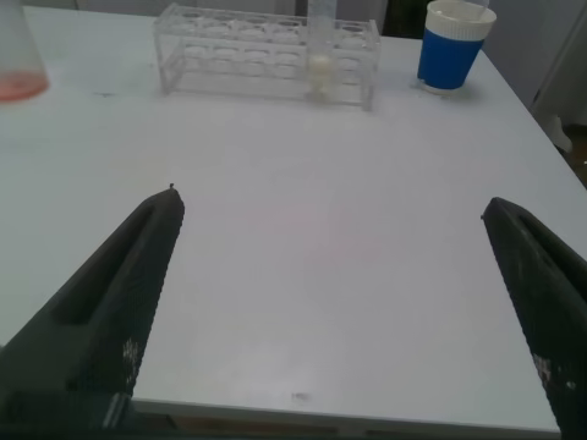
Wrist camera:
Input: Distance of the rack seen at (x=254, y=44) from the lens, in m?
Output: 0.439 metres, roughly.
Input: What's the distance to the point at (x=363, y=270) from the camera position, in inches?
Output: Maybe 11.1 inches.
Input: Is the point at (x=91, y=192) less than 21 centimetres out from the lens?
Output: no
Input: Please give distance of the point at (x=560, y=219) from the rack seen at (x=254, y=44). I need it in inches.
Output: Roughly 13.7 inches in a straight line.
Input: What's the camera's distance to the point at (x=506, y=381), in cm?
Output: I'd say 22.8 centimetres.
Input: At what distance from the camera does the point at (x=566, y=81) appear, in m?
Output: It's 1.481 metres away.
